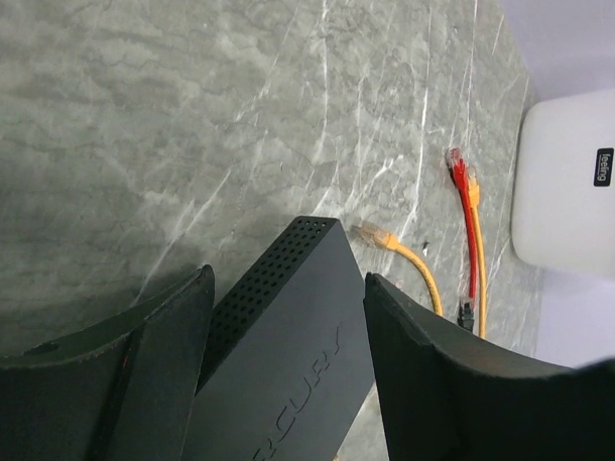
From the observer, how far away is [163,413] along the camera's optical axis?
98mm

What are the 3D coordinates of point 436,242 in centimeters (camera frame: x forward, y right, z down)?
(33.9, 11.0, 1.0)

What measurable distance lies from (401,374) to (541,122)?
21.34 inches

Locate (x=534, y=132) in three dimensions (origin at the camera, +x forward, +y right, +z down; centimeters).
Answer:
(52.4, 30.3, -13.0)

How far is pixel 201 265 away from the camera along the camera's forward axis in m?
0.16

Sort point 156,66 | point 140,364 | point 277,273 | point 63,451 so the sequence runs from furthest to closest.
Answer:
point 277,273, point 156,66, point 140,364, point 63,451

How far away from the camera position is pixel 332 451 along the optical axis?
19.1 centimetres

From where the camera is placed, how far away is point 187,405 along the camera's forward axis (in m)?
0.12

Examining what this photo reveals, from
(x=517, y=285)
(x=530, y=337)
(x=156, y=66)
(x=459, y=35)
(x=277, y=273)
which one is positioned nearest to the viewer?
(x=156, y=66)

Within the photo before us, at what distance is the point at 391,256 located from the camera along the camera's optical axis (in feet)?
0.92

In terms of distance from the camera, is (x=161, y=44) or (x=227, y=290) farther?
(x=227, y=290)

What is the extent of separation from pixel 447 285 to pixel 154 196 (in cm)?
30.0

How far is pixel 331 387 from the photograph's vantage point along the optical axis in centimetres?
18.7

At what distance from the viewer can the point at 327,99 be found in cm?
21.1

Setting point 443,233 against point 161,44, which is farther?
point 443,233

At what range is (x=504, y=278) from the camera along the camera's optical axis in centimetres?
53.3

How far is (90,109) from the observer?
4.77 inches

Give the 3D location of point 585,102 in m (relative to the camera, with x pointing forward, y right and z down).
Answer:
(0.492, 0.347, -0.160)

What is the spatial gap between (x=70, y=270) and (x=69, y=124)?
4.4 cm

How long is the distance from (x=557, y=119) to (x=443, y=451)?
1.835ft

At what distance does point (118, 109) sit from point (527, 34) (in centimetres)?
52.6

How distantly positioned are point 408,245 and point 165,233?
7.94 inches
